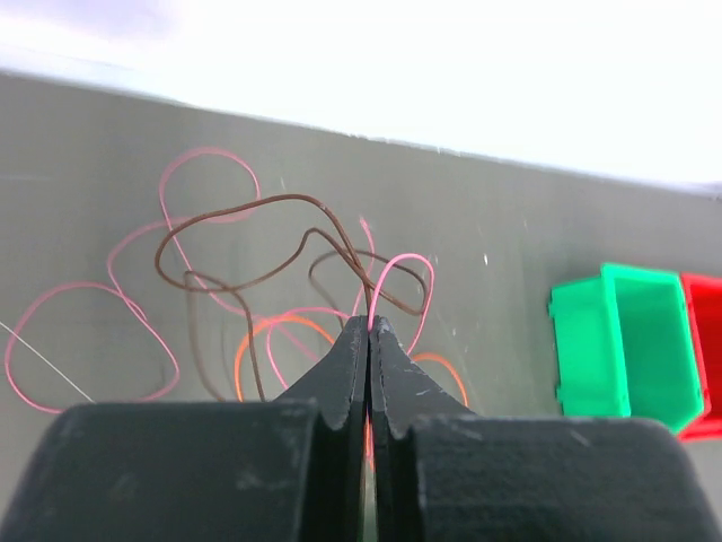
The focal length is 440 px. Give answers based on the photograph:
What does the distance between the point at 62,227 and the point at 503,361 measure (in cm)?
40.0

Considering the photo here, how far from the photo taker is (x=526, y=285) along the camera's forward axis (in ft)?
1.576

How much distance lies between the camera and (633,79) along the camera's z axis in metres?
0.434

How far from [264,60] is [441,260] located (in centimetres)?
24.4

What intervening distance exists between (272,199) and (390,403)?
329 millimetres

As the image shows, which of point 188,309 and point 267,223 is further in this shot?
point 267,223

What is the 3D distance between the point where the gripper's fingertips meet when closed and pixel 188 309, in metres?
0.231

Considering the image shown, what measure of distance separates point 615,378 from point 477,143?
0.280 m

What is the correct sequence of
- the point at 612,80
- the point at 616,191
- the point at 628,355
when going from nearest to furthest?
the point at 612,80, the point at 628,355, the point at 616,191

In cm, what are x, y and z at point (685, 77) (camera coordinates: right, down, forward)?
(31.8, -19.4, 43.5)

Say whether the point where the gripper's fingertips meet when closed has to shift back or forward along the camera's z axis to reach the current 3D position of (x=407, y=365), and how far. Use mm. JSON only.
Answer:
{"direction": "back", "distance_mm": 50}

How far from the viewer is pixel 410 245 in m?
0.430

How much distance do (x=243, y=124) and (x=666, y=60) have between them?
15.58 inches

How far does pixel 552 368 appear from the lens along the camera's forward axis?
1.541 feet

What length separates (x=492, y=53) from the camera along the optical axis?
0.384m

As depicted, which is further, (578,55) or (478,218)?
(478,218)

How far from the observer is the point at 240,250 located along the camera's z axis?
36.1 centimetres

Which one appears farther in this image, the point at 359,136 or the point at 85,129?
the point at 359,136

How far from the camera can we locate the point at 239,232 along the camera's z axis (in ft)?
1.195

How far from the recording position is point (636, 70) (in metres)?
0.420

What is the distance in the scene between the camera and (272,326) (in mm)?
358

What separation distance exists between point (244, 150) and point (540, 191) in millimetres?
345

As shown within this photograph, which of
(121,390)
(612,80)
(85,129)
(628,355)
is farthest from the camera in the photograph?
(628,355)

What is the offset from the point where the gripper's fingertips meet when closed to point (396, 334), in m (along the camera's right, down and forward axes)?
(0.026, 0.038, 0.253)

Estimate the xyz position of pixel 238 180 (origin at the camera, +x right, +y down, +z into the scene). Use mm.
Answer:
(-109, -78, 374)

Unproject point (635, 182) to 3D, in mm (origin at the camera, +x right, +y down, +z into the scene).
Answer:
(376, -125, 611)

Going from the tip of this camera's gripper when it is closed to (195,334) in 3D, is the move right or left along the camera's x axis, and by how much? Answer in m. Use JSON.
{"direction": "left", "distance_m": 0.131}
